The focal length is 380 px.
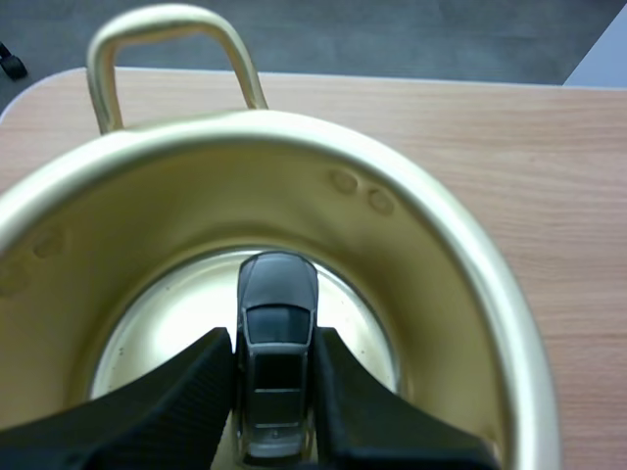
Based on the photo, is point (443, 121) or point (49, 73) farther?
point (49, 73)

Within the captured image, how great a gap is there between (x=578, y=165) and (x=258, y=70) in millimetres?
1243

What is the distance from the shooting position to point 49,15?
1.330 meters

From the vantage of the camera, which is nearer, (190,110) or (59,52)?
(190,110)

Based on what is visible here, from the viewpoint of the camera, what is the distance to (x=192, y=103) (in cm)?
22.4

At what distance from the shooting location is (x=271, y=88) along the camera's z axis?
0.768 feet

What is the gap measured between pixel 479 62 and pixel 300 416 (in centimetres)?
161.4

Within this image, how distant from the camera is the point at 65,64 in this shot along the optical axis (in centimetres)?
123.5

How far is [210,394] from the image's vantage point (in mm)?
95

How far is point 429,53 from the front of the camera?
4.637ft

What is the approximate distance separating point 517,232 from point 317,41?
4.568 ft

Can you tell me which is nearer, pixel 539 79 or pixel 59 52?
pixel 59 52

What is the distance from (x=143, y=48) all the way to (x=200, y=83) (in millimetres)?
1314

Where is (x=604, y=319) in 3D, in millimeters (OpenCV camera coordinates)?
(141, 39, 183)

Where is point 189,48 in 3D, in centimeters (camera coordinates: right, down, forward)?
(-44.1, -66.5, 131.4)

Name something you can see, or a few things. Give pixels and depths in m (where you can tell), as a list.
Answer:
- pot [432, 255]
- grey car [277, 294]: 0.107 m

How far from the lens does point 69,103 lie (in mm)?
214

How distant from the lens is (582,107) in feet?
0.829
